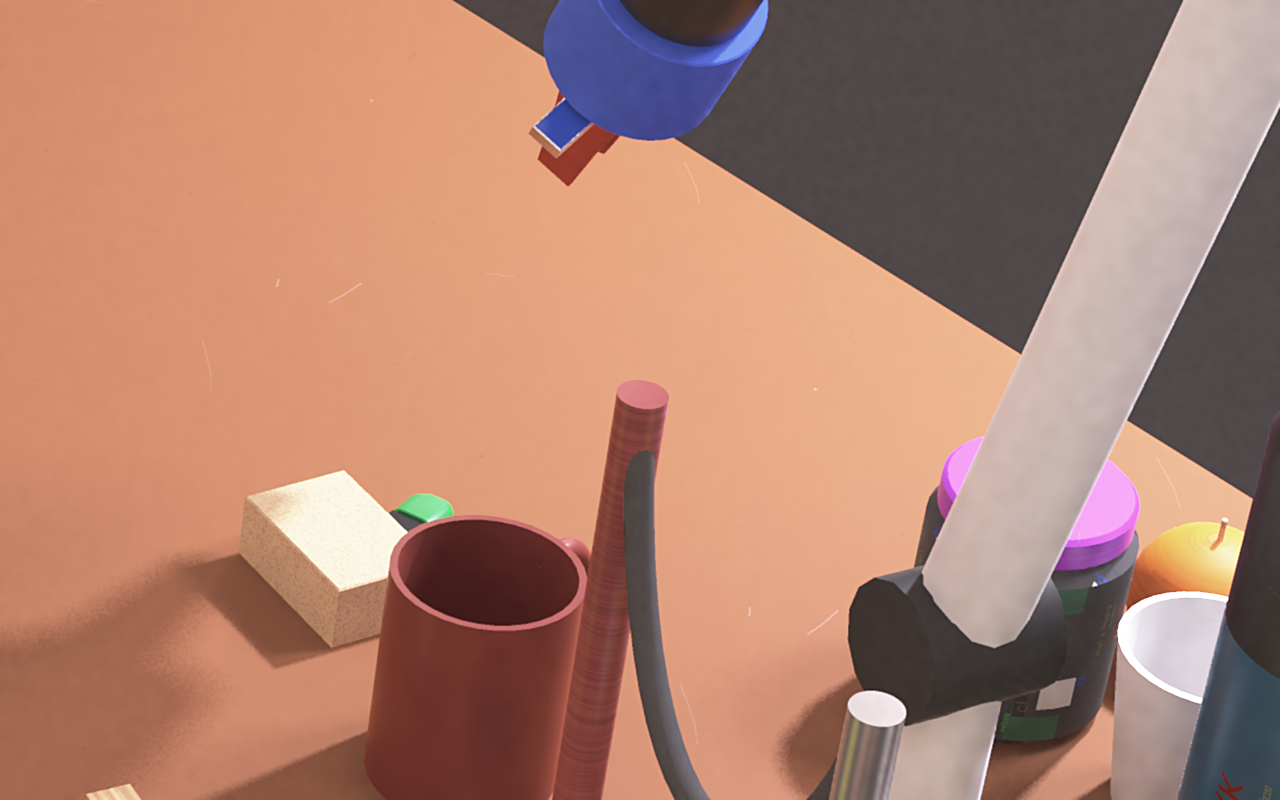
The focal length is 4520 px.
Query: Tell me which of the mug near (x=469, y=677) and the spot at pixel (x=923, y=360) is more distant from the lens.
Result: spot at pixel (x=923, y=360)
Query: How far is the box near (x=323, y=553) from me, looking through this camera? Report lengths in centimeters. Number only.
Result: 181
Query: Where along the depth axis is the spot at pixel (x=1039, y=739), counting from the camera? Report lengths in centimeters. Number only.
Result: 181
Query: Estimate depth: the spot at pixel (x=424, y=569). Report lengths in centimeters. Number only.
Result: 174
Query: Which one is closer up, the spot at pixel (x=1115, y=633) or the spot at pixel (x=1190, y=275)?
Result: spot at pixel (x=1190, y=275)
